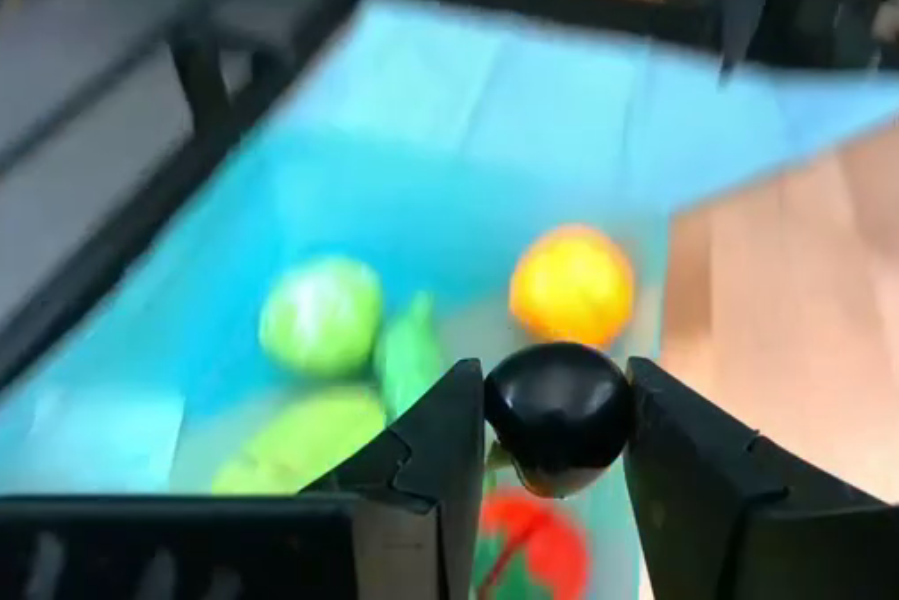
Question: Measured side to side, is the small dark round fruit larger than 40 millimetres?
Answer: nope

